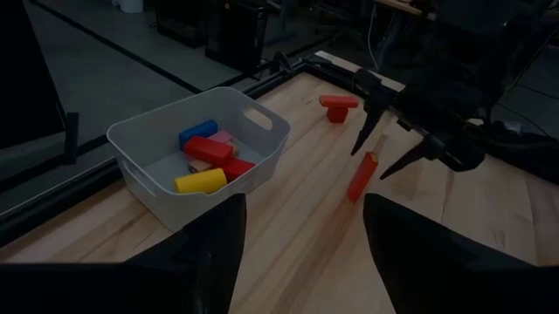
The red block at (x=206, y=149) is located 30.3 cm from the end effector's fingertips.
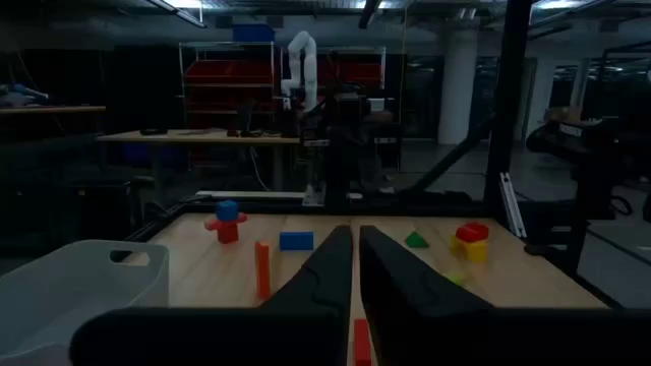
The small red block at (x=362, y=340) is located 26.8 cm from the end effector's fingertips.
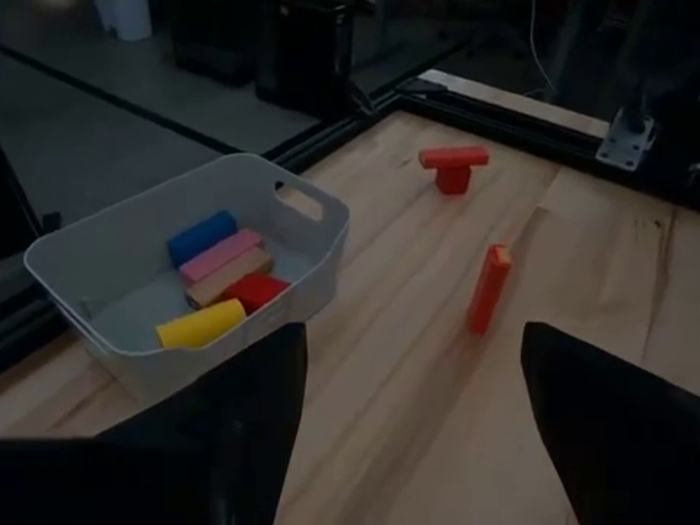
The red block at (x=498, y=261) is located 25.2 cm from the end effector's fingertips.
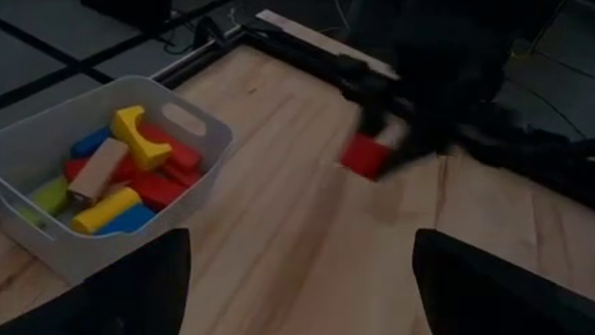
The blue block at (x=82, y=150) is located 37.4 cm from the end effector's fingertips.
